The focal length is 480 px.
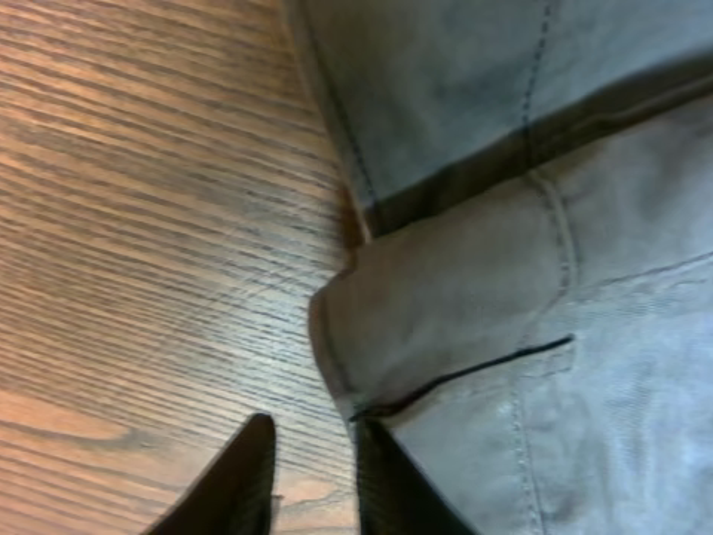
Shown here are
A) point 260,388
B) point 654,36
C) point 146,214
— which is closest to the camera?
point 654,36

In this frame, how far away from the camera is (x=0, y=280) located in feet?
0.429

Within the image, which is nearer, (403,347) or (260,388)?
(403,347)

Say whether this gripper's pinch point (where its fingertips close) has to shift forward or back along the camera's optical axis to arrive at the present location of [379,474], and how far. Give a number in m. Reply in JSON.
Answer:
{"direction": "back", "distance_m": 0.026}

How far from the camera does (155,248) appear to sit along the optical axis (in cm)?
12.3

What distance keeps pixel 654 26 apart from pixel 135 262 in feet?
0.414

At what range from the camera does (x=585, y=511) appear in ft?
0.472

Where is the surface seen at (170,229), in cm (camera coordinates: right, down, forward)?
(-4.8, -1.0, 12.1)

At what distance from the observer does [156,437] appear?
0.152m

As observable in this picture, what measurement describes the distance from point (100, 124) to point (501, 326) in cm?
10.4

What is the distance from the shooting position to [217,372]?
139 millimetres

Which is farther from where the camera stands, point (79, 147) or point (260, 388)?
point (260, 388)

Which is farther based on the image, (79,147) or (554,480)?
(554,480)

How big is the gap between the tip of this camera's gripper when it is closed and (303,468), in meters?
0.066

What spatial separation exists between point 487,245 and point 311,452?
0.088 metres

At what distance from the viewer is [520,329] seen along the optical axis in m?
0.112

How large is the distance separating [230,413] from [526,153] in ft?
0.358

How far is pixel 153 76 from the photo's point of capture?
4.14 inches

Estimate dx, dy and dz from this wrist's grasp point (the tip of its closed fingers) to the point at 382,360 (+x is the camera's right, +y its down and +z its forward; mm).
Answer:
(14, -14, 10)

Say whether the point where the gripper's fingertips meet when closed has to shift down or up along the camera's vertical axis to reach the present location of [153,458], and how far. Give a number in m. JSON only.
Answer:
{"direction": "down", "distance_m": 0.030}

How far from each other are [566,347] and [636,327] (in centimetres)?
1.6

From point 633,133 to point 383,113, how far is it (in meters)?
0.049

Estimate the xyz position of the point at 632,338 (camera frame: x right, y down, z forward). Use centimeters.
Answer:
(6.4, 1.7, 11.7)

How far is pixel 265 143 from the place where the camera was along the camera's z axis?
11.0 cm

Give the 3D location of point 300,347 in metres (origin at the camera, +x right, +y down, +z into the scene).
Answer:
(-0.016, 0.022, 0.133)

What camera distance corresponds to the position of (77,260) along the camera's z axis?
0.126 metres

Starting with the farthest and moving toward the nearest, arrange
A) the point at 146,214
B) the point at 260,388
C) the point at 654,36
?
the point at 260,388 > the point at 146,214 > the point at 654,36
